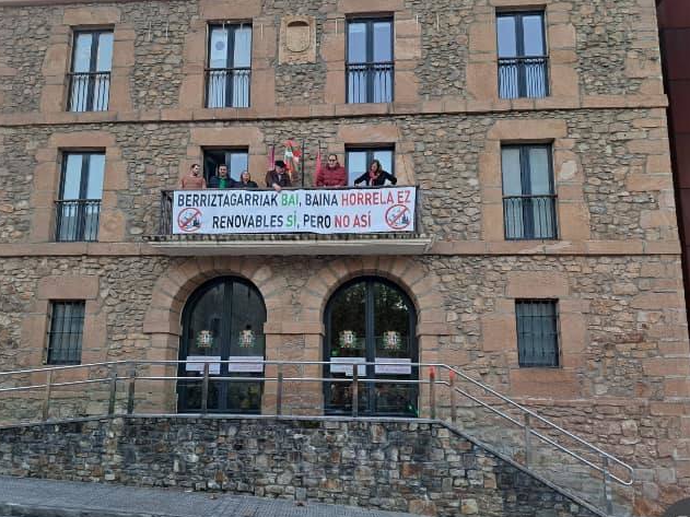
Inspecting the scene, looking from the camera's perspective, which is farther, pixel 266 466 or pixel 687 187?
pixel 687 187

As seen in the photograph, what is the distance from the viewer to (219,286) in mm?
12358

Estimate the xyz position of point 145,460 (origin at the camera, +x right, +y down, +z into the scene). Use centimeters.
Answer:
(-305, 310, 934)

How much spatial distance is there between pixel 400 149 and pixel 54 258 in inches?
281

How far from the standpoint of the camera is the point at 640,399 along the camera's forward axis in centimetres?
1099

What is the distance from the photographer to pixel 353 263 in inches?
460

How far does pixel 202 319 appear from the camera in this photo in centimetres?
1225

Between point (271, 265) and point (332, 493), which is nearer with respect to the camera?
point (332, 493)

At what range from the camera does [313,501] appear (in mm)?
9069

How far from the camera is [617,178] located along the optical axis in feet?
38.8

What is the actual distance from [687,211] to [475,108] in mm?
4563

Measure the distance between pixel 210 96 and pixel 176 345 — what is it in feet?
16.9

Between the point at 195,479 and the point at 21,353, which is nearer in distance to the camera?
the point at 195,479

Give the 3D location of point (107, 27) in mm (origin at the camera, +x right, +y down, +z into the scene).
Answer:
(-5111, -4966, 13120)

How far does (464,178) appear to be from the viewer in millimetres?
11971

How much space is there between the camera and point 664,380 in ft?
36.3

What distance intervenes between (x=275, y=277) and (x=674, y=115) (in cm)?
862

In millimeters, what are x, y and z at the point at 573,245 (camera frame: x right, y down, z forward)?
(4116, -234, 11517)

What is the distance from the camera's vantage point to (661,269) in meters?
11.5

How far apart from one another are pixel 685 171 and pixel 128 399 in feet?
37.1

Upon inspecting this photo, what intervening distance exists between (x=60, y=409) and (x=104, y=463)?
205cm
